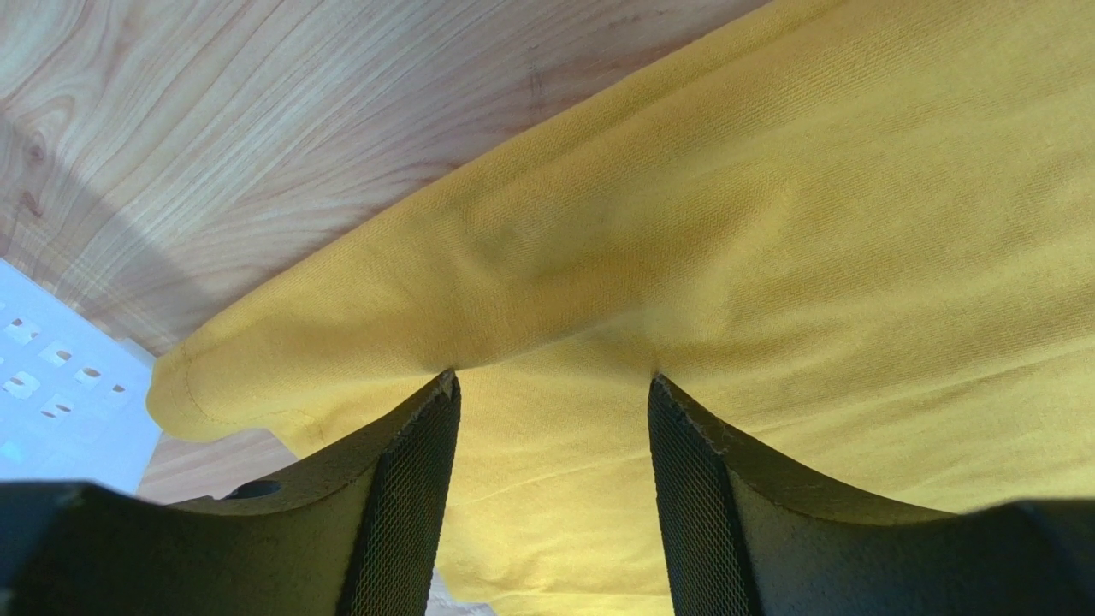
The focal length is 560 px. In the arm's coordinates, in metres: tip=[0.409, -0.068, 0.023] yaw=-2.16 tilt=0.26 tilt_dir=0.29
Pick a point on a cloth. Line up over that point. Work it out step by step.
Cloth: pixel (789, 228)
Where the gripper would land: (554, 376)
Offset right in the picture ≈ 0.048 m
Offset up in the picture ≈ 0.051 m
Picture right, in the arm's axes = (cos(yaw), sin(yaw)) = (cos(-2.16), sin(-2.16)) = (-0.556, -0.831)
Picture up, in the arm's axes = (-sin(yaw), cos(yaw)) = (0.831, -0.556)
Move = offset right × picture right + offset up × picture up = 0.048 × (-0.556, -0.831) + 0.051 × (0.831, -0.556) = (0.016, -0.068) m
Goal = tip + move = (0.409, -0.068) + (0.016, -0.068) = (0.425, -0.136) m
Length of the move = √(0.016² + (-0.068)²) = 0.070 m
Lined up to begin with (within 0.02 m)? 0.070 ≥ 0.02, so no
